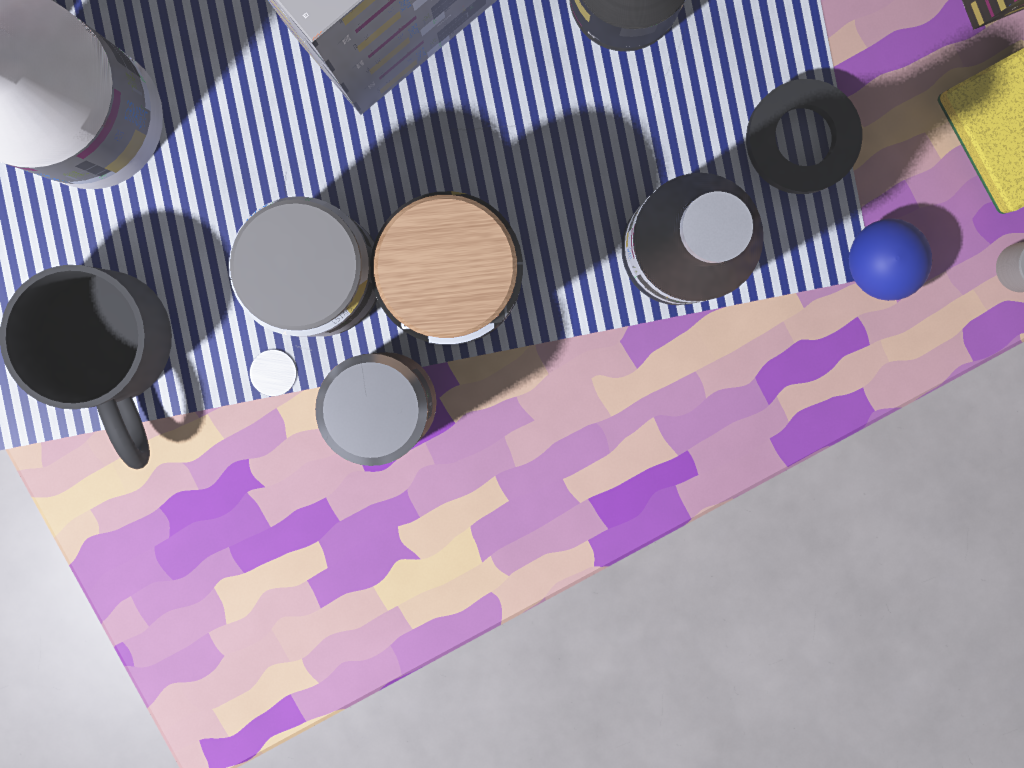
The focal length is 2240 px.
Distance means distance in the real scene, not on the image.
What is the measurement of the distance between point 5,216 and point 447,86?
0.244 meters

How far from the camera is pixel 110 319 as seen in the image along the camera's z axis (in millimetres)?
1183

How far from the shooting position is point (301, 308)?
1042 mm

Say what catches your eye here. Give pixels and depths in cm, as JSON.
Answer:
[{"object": "coin", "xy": [273, 372], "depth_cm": 118.6}, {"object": "mug", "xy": [89, 347], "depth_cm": 118.3}]

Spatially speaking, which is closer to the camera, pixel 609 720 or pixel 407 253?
pixel 407 253

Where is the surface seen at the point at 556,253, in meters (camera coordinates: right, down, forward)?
(0.024, -0.069, 1.186)

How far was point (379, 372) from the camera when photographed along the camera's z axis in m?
1.054

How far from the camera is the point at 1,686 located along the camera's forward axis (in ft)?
6.373

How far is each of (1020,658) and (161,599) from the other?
3.237 ft

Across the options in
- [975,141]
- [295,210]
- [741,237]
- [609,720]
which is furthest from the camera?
[609,720]

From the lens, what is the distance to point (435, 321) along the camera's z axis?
3.444ft

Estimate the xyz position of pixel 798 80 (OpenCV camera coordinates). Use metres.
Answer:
(0.149, -0.158, 1.166)

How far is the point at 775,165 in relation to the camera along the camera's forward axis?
45.92 inches

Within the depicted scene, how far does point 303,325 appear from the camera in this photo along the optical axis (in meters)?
1.042

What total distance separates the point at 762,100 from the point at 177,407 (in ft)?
1.141

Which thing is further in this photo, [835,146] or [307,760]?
[307,760]

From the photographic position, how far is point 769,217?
118.6cm

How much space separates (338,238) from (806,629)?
1.001 metres
